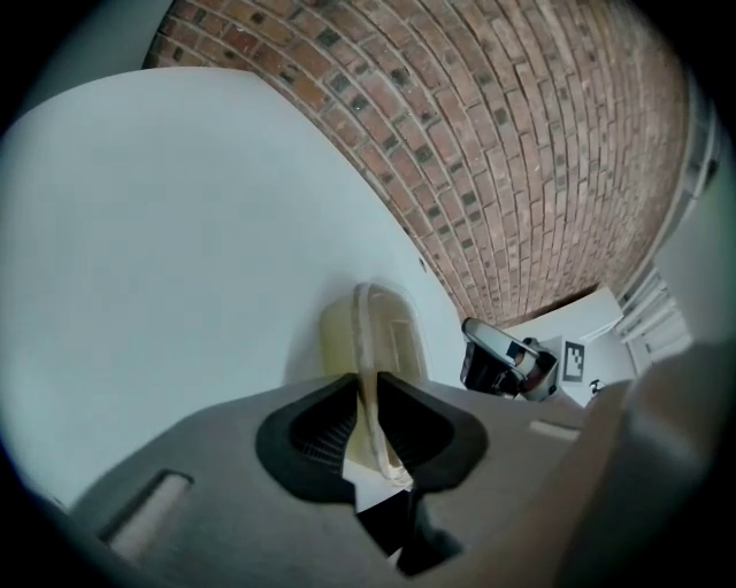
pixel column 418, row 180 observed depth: 43 centimetres
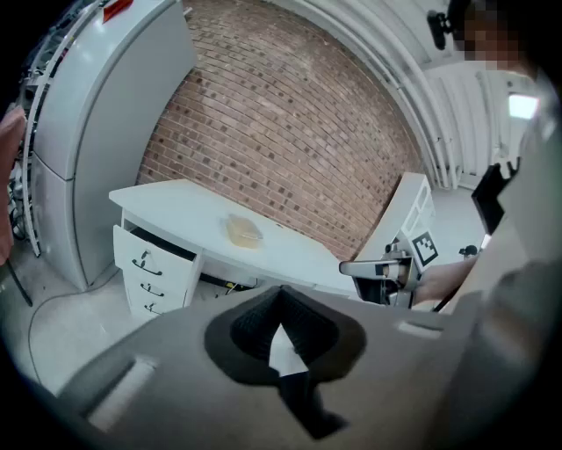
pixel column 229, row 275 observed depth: 105 centimetres
